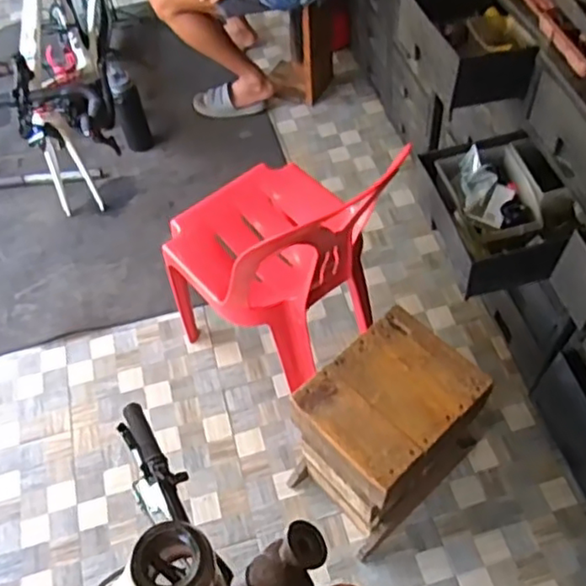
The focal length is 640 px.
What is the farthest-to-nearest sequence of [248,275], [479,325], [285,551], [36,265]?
[36,265] > [479,325] > [248,275] > [285,551]

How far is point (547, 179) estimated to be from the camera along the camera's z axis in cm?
129.0

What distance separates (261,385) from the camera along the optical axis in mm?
1655

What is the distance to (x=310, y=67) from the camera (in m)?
2.159

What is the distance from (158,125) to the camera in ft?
7.567

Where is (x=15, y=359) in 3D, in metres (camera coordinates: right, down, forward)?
(-0.754, 0.180, 1.744)

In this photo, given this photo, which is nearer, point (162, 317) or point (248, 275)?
point (248, 275)

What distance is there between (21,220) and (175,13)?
800 millimetres

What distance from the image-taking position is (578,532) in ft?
4.572

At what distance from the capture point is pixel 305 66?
217.8 cm

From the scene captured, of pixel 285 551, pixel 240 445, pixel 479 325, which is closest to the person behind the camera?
pixel 285 551

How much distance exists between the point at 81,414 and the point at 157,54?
4.856 ft

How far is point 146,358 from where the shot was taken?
1.728 meters

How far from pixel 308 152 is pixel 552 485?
1280mm

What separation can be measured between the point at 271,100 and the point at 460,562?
1636 millimetres

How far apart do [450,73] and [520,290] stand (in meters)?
0.566

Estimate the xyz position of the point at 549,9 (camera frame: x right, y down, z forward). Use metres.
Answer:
(0.474, -0.524, 1.179)

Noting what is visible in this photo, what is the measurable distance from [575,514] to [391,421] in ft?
1.885

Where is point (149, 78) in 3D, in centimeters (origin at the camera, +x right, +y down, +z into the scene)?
(-54.5, -81.3, 244.0)

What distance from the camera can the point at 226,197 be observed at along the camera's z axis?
1469mm

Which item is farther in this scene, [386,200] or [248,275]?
[386,200]

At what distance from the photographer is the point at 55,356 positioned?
172.7 centimetres
